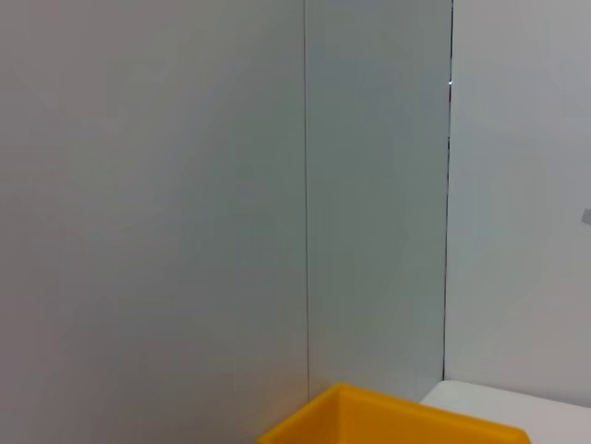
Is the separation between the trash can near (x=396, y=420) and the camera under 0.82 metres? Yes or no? yes
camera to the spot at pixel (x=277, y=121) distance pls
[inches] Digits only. 18.2
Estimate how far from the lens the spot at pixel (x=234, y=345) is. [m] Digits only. 0.439
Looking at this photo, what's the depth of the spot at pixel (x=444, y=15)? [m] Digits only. 0.764
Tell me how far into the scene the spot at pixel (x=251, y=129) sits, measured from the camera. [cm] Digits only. 43.4
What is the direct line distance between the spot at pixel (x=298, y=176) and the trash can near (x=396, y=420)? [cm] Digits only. 25.0
